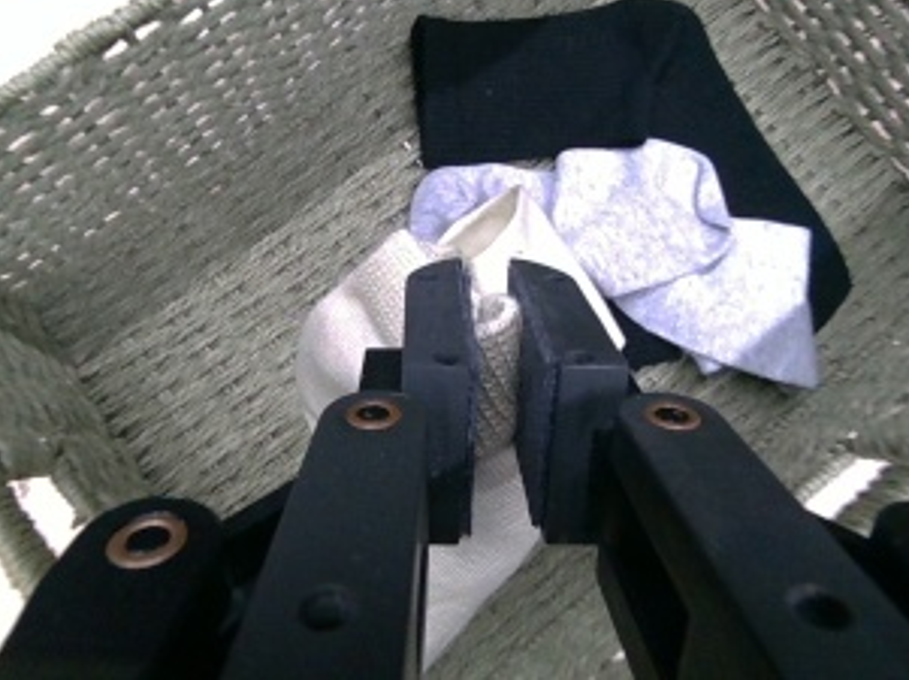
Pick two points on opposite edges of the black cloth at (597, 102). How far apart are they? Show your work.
Real size ≈ 19.4 cm
Edge pixels: (416, 29), (794, 183)
Apparent size = √((794 - 416)² + (183 - 29)²) = 408 px
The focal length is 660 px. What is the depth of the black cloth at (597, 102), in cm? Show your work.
Depth = focal length · real size / apparent size = 660 · 19.4 / 408 = 31.4 cm
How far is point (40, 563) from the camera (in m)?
0.179
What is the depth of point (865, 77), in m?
0.303
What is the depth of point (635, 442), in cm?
7.2
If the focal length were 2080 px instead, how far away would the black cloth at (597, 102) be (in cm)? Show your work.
Depth = focal length · real size / apparent size = 2080 · 19.4 / 408 = 98.9 cm
